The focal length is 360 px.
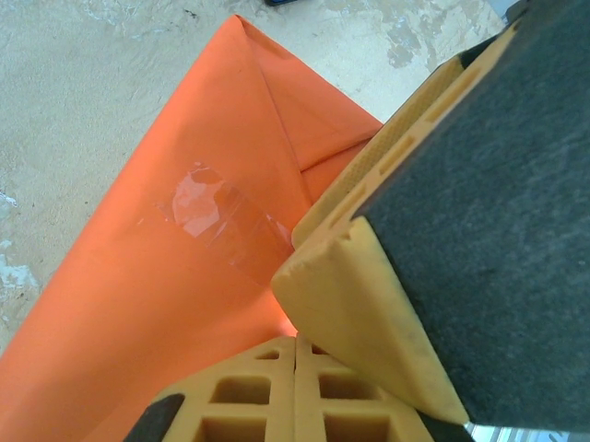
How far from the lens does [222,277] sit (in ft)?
0.301

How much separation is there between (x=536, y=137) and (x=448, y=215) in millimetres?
12

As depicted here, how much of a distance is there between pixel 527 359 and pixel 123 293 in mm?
78

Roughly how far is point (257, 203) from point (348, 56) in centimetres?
28.5

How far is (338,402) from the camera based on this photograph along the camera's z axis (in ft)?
0.200

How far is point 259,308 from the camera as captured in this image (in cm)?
9.4

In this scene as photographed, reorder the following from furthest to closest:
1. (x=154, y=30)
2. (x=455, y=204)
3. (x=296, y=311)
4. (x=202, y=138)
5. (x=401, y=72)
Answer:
(x=401, y=72) > (x=154, y=30) > (x=202, y=138) > (x=296, y=311) > (x=455, y=204)

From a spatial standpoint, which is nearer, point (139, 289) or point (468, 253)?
point (468, 253)

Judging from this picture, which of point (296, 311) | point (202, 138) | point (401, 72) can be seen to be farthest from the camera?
point (401, 72)

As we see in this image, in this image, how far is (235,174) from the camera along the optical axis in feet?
0.319

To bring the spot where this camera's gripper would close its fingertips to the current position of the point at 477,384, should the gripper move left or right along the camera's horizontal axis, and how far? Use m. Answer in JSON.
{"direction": "right", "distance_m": 0.024}

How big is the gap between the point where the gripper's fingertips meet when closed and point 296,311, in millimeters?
25

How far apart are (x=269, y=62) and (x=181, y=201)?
5.3 cm

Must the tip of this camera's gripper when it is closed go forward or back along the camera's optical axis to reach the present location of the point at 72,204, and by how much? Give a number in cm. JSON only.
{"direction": "forward", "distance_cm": 12.0}

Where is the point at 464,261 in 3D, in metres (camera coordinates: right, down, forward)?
(0.021, 0.005, 0.044)

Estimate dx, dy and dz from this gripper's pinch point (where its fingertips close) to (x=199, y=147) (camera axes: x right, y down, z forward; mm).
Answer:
(-25, -53, 2)

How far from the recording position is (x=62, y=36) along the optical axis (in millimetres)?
230

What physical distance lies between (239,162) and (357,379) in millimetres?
61

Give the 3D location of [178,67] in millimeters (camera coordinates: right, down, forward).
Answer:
(-82, -110, 259)

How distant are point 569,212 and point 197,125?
0.084m

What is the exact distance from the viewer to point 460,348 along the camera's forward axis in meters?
0.047

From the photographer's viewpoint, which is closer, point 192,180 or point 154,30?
point 192,180

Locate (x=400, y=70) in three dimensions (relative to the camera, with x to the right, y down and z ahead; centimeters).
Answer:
(11.0, -15.0, 36.0)

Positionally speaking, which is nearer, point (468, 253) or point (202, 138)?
point (468, 253)

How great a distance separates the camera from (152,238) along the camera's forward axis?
8.7 centimetres

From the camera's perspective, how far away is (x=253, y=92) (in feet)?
0.344

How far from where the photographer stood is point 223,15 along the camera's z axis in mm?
285
